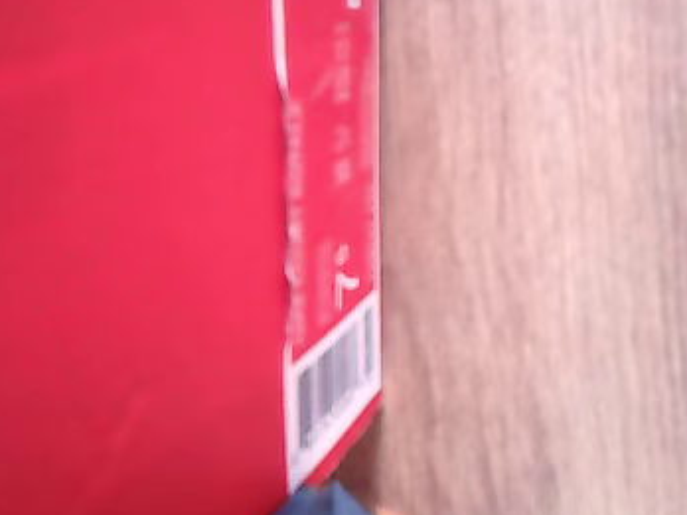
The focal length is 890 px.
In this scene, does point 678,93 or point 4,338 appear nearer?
point 4,338

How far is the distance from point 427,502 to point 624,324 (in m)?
0.051

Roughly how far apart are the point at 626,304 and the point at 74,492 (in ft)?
0.318

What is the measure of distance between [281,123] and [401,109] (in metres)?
0.044

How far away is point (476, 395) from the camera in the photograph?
15.9 centimetres

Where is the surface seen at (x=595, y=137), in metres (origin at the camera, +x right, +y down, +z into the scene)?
(0.039, -0.018, 0.142)

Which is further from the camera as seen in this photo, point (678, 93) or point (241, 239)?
point (678, 93)

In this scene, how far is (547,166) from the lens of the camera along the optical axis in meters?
0.146

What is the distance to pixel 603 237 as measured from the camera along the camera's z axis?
0.475 ft

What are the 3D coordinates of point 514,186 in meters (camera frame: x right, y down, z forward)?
(0.028, -0.011, 0.149)

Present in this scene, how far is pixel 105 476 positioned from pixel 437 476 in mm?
93

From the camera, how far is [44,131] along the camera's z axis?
0.076m

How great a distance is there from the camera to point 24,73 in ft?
0.242

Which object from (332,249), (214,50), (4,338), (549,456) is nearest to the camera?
(4,338)

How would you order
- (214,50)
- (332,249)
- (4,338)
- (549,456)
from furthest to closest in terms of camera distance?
(549,456), (332,249), (214,50), (4,338)

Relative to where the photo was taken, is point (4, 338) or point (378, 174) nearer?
point (4, 338)

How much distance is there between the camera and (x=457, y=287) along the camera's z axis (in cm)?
15.6

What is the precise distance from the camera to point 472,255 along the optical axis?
0.154 metres

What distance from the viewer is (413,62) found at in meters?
0.150

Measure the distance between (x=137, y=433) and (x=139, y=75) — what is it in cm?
3.5

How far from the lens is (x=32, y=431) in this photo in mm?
75

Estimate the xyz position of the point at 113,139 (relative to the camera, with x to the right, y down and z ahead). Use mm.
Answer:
(-22, -11, 84)
